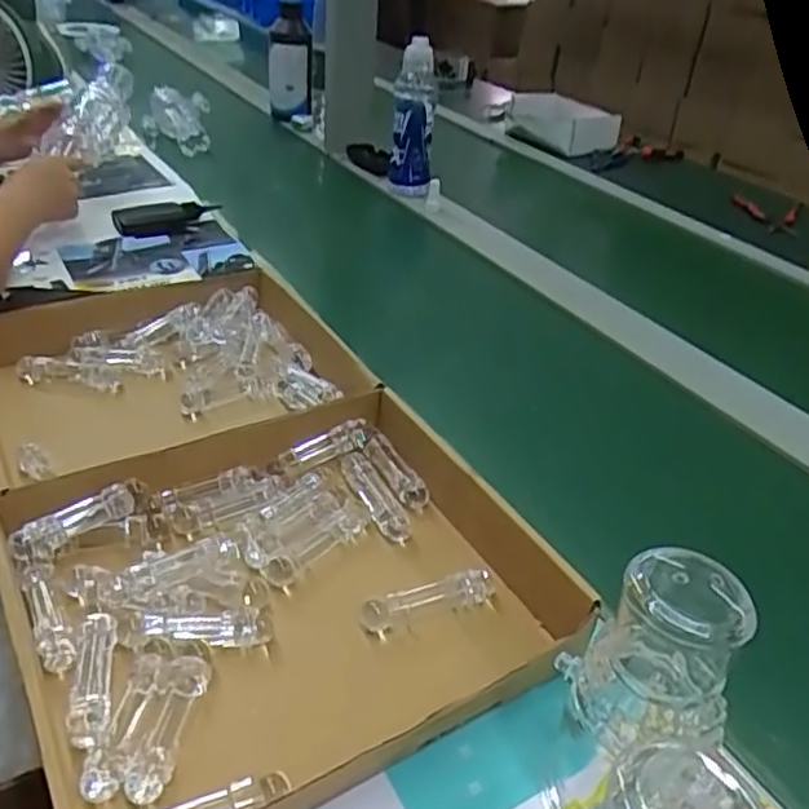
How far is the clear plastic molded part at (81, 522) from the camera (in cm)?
51.4
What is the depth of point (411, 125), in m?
1.162
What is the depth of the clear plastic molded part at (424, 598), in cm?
50.7
